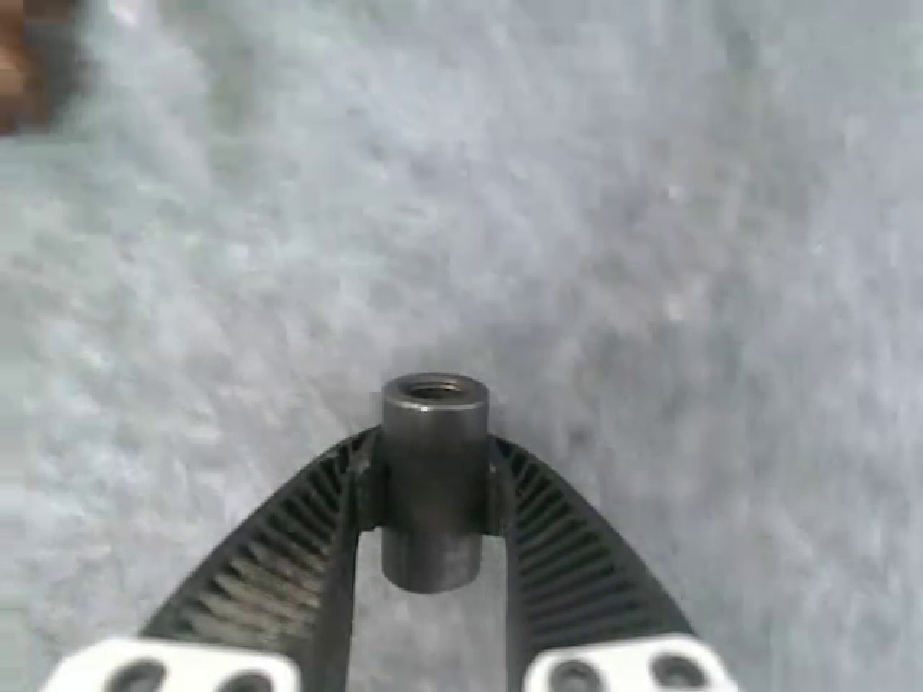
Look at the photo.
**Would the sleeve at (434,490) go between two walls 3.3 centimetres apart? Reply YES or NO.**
YES

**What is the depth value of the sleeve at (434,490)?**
11.2 centimetres

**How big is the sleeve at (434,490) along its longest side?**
3.9 centimetres

